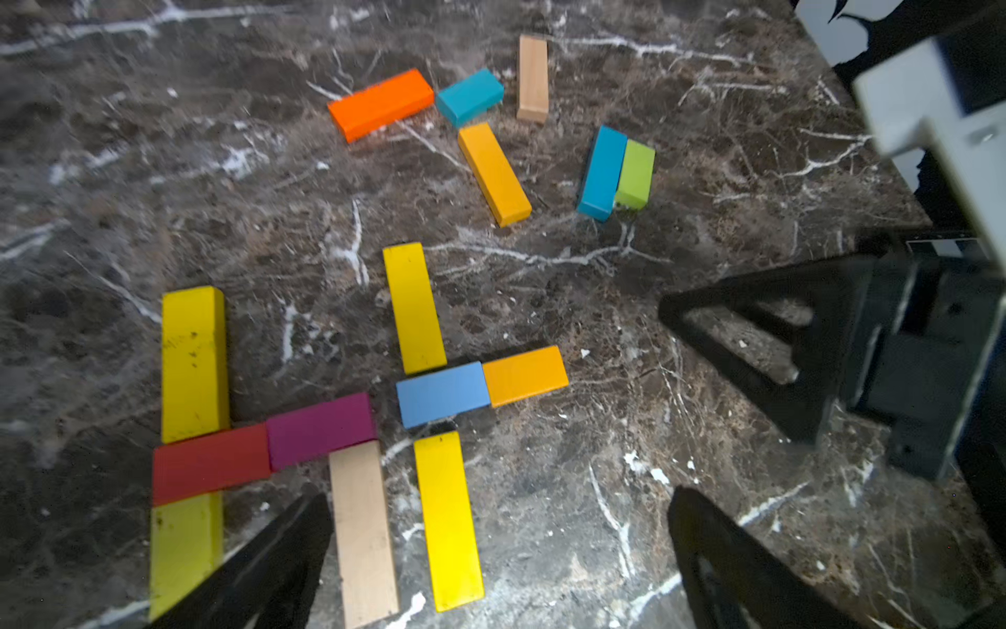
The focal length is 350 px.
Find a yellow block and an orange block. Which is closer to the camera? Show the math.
Yellow block: pixel (456, 568), depth ≈ 21.2 cm
Orange block: pixel (400, 97), depth ≈ 31.4 cm
Compare the depths: 21.2 < 31.4
Answer: yellow block
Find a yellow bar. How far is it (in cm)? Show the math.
Pixel: (522, 376)
Opposite edges: (487, 386), (564, 365)
Size in the image = sqrt((564 - 487)^2 + (386 - 365)^2) = 80 px
True size ≈ 5.9 cm
Depth = focal length * true size / size in the image = 350 * 5.9 / 80 = 25.8 cm
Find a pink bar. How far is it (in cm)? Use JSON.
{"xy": [312, 431], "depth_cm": 22.1}
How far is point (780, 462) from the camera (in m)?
0.284
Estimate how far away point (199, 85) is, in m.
0.299
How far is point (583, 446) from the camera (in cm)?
26.1
